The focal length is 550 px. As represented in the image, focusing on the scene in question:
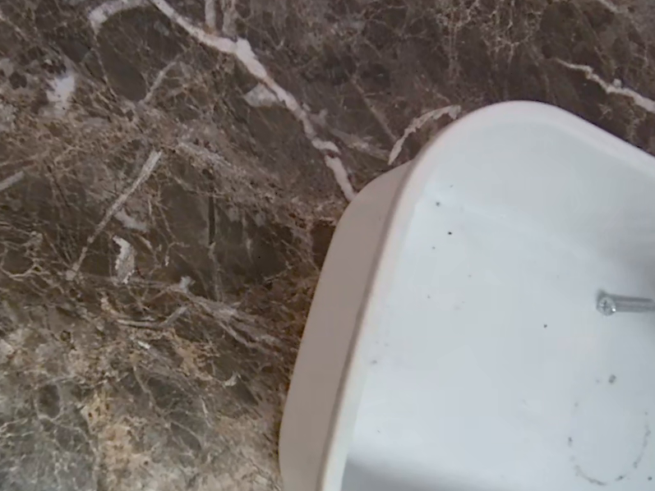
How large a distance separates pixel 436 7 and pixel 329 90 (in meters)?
0.062

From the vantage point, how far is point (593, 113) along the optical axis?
29.1 centimetres

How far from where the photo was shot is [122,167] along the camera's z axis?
0.192m

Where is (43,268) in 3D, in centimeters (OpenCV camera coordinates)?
(-10.0, 0.7, 17.8)

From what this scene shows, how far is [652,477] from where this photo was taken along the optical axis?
0.297 meters

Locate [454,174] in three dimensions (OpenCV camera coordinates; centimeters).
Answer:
(4.7, -2.6, 23.8)

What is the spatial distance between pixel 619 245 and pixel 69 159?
0.758ft

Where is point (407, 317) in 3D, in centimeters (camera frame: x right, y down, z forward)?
(3.0, 2.9, 24.0)

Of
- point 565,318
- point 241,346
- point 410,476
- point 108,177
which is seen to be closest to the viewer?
point 108,177

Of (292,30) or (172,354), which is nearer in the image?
(172,354)

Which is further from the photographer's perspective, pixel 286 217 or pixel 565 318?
pixel 565 318

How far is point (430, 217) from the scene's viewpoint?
0.806 ft

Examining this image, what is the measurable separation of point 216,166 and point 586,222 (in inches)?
6.07

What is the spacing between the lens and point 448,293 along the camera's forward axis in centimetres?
24.9

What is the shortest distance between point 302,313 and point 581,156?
10.6 centimetres

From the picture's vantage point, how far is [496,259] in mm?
260

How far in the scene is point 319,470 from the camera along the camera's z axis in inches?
5.96

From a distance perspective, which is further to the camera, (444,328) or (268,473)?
(444,328)

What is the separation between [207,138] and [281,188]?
34 millimetres

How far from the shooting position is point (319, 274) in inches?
8.89

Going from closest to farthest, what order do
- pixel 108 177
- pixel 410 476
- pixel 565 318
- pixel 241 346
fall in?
pixel 108 177, pixel 241 346, pixel 410 476, pixel 565 318

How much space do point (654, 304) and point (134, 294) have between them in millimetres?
245

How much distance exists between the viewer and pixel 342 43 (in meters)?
0.234
